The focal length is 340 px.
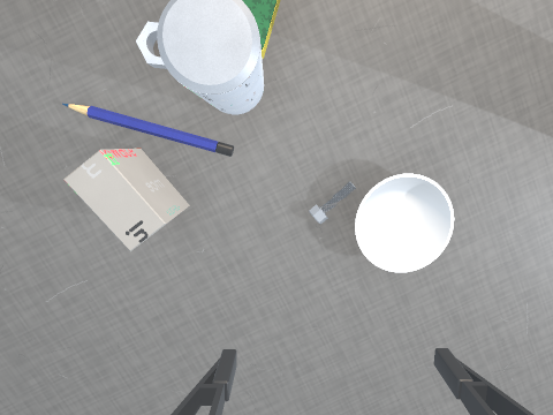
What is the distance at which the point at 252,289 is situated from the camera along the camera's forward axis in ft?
1.122

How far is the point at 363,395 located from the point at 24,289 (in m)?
0.362

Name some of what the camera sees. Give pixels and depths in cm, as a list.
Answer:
- bolt (331, 203): 31.5 cm
- pencil (153, 129): 30.3 cm
- nut (149, 44): 28.9 cm
- can (213, 51): 17.5 cm
- box (127, 194): 24.6 cm
- bowl (404, 223): 32.8 cm

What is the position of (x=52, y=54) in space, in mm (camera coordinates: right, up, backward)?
(-190, 130, -300)

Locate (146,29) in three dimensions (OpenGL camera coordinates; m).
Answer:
(-0.104, 0.145, -0.281)

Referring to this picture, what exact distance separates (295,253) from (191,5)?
0.229m

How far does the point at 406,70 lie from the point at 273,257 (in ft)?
0.712

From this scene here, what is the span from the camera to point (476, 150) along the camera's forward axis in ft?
1.049

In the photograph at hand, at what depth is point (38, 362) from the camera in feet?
1.155

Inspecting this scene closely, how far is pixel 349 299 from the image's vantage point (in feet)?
1.135

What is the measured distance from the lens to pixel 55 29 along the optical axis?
0.296m

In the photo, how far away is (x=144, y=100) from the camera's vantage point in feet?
1.009

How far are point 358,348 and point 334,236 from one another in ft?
0.420

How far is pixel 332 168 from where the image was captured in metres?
0.321

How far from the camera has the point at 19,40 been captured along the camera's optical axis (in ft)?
0.976
